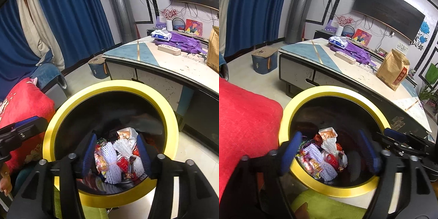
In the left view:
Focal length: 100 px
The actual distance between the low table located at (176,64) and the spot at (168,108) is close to 0.385 m.
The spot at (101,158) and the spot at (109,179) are 0.076 m apart.
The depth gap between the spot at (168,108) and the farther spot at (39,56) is 1.072 m.
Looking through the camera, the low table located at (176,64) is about 0.388 m away.
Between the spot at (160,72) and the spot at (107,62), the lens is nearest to the spot at (160,72).
